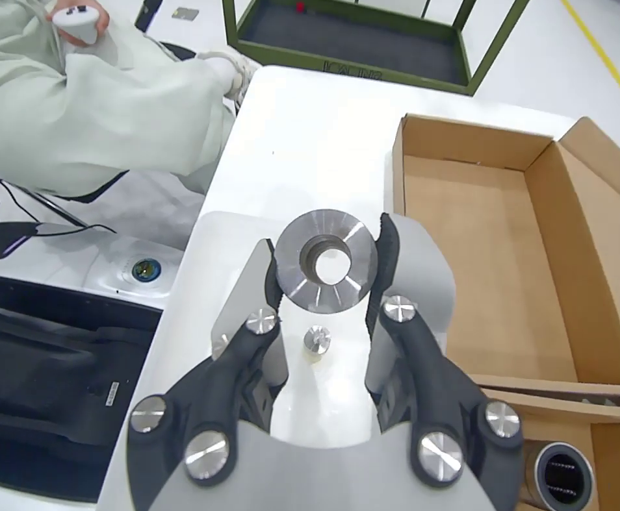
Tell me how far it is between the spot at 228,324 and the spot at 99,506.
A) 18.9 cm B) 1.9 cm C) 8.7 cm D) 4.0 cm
A)
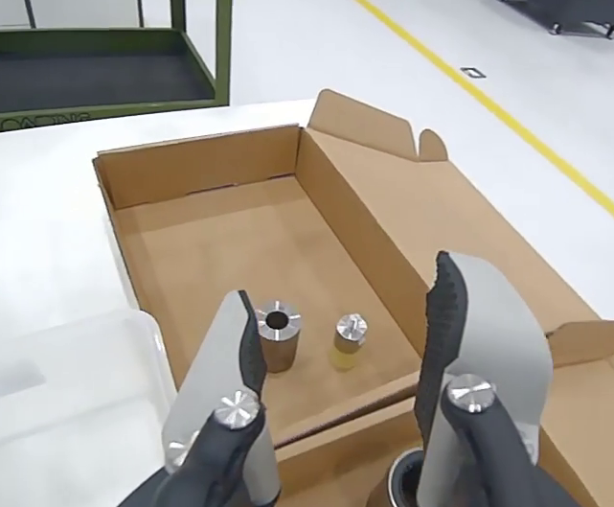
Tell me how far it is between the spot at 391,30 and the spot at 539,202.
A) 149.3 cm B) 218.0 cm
A)
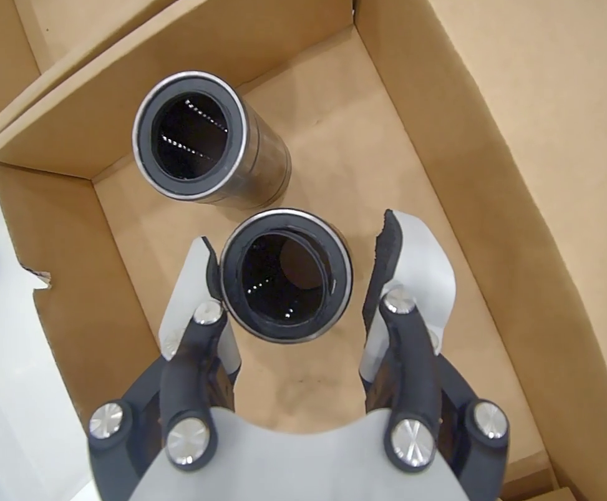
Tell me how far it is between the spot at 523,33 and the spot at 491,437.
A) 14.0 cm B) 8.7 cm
A)
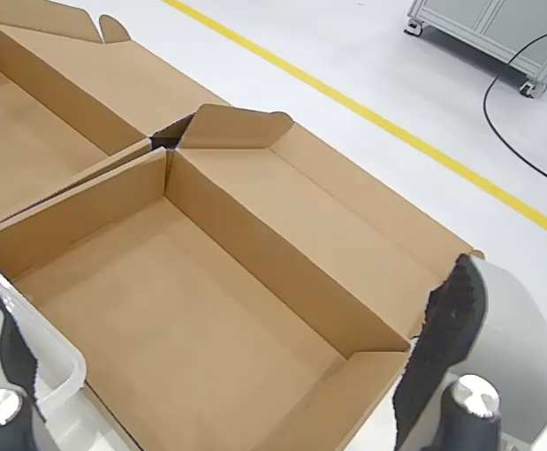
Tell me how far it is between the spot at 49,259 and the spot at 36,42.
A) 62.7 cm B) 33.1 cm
B)
